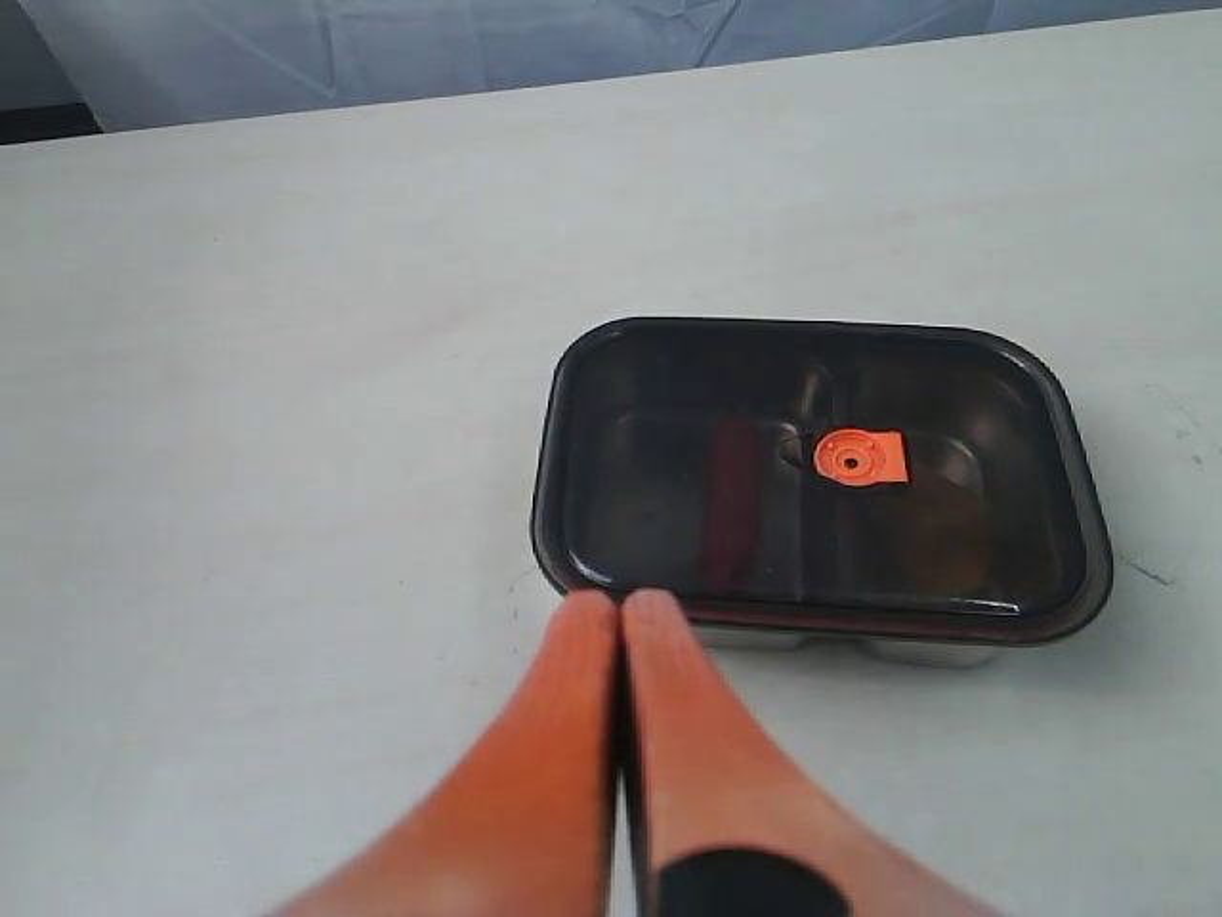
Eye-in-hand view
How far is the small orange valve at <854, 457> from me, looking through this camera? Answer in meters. 0.400
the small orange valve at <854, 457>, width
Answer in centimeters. 3.7
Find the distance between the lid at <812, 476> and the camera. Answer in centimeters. 39.7
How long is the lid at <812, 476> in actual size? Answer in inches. 9.2
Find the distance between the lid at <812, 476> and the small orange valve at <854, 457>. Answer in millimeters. 20
